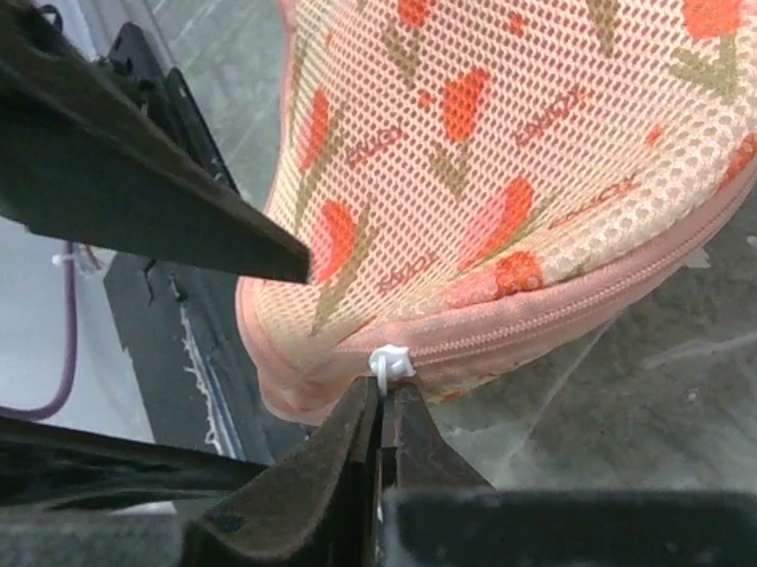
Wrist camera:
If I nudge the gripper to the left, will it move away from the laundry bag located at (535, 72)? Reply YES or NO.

YES

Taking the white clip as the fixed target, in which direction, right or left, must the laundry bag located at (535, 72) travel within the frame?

Left

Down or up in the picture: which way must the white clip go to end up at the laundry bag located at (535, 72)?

Up

